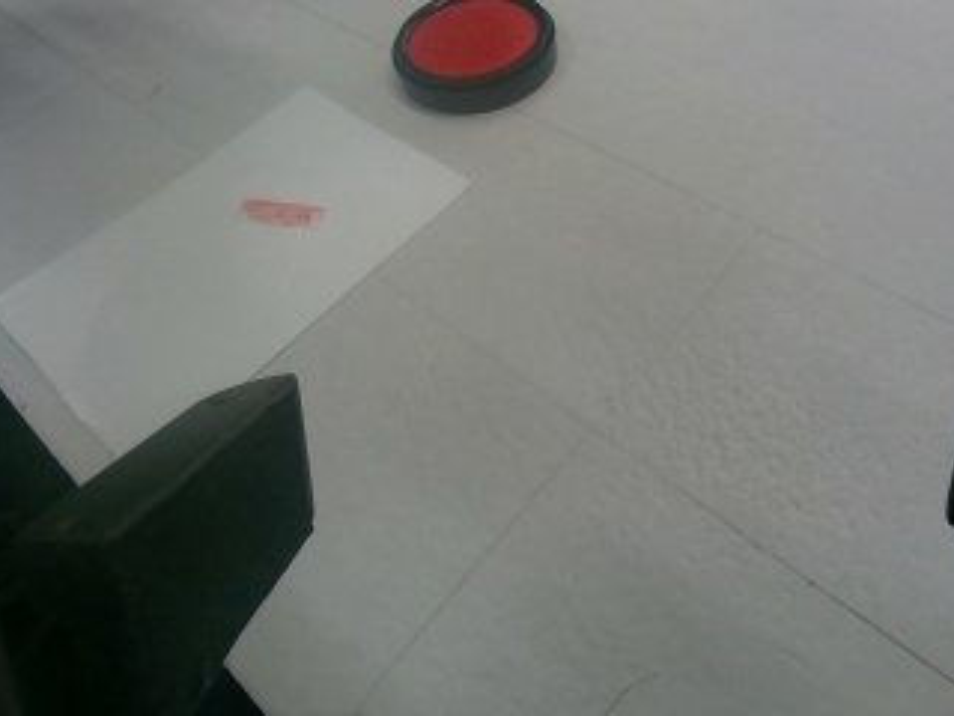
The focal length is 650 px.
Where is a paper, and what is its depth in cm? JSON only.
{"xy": [153, 317], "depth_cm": 22.3}
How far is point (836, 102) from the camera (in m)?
0.246
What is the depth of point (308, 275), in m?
0.226
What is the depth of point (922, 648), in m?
0.150
